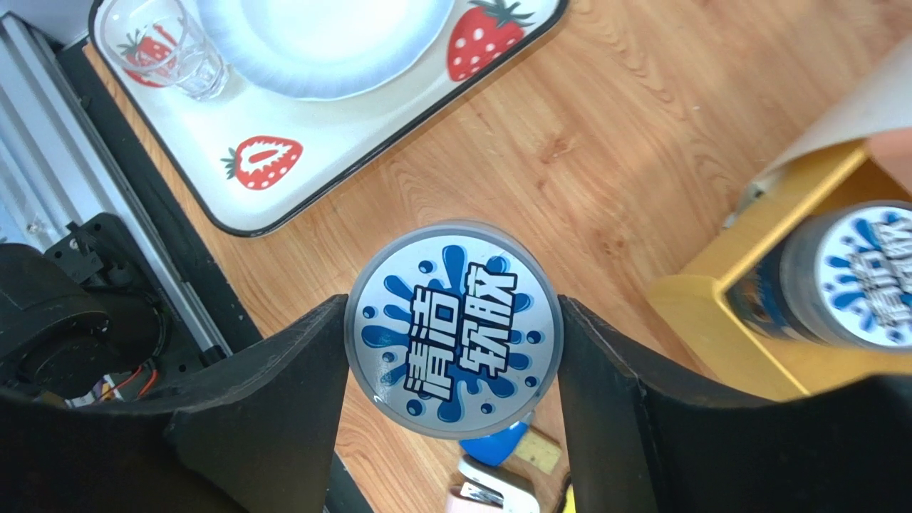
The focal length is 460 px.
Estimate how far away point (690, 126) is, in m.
0.367
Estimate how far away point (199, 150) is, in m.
0.387
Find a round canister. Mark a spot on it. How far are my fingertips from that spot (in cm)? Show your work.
Where the fingertips would meet: pixel (448, 308), depth ≈ 14.9 cm
Round canister: pixel (454, 323), depth ≈ 13.1 cm
Forward = object depth − fingertip depth = 13.1 − 14.9 = -1.8 cm
Right of the fingertips ≈ 0.2 cm
Down from the fingertips ≈ 0.2 cm
Straight-line distance = √(forward² + right² + down²) = √((-1.8)² + 0.2² + 0.2²) = 1.8 cm
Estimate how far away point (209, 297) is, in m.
0.395
